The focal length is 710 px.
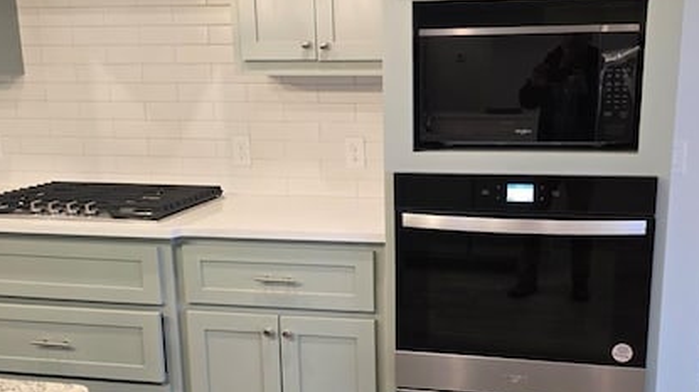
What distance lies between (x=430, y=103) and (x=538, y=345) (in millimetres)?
782

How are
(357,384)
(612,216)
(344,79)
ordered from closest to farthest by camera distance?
(612,216) → (357,384) → (344,79)

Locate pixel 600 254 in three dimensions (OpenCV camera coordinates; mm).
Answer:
(709, 166, 1961)

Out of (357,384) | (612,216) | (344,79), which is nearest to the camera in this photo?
(612,216)

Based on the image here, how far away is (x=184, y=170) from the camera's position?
3064 mm

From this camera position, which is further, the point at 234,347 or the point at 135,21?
the point at 135,21

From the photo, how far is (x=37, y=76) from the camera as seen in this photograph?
3.15 m

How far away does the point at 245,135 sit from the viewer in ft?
9.78

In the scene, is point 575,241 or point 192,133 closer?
point 575,241

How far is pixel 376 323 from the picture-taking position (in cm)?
227

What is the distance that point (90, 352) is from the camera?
2.52 m

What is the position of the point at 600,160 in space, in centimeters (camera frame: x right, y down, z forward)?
(69, -10, 192)

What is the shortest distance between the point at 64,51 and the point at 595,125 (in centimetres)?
222

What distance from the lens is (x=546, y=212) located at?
197 centimetres

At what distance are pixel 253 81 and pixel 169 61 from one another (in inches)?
14.2

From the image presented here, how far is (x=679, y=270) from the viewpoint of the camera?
261 centimetres

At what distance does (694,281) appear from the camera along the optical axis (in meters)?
2.59

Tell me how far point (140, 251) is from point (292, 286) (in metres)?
0.51

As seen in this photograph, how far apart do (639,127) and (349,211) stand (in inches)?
42.8

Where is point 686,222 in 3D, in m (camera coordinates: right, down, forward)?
(1.26, 0.10, 2.58)

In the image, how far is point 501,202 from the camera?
2.00 metres

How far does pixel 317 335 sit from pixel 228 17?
4.42 feet

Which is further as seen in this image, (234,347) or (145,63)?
(145,63)
